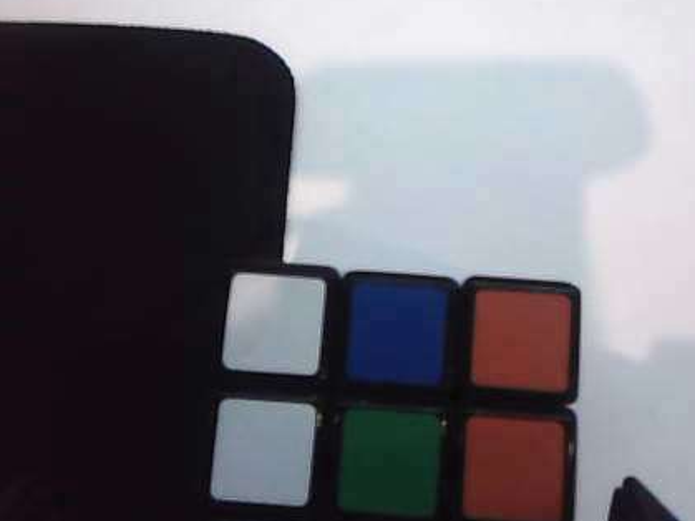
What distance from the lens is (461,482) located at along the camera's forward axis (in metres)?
0.116

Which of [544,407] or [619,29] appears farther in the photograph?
[619,29]

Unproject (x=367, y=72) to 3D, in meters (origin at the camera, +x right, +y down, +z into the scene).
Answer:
(0.005, -0.046, 0.181)

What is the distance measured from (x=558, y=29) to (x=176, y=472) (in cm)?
13.6

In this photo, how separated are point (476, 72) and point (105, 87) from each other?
89 mm

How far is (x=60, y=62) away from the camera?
0.185 m

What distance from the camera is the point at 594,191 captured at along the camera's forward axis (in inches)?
6.85

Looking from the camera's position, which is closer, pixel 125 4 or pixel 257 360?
pixel 257 360

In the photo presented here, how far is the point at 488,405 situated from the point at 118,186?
107 millimetres

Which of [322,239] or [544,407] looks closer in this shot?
[544,407]

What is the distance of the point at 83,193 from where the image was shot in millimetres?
182

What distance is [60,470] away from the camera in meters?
0.178

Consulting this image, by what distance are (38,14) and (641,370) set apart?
0.549ft

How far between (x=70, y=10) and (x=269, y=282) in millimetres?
108

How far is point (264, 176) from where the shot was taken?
17.8cm

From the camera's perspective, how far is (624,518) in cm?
8.9

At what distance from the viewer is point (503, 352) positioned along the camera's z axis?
11.7cm

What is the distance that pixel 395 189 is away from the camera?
17.8cm

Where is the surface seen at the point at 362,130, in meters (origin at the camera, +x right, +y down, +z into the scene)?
(0.004, -0.031, 0.180)

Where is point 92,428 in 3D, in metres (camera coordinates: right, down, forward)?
(-0.057, 0.037, 0.178)

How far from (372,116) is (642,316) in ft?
0.258
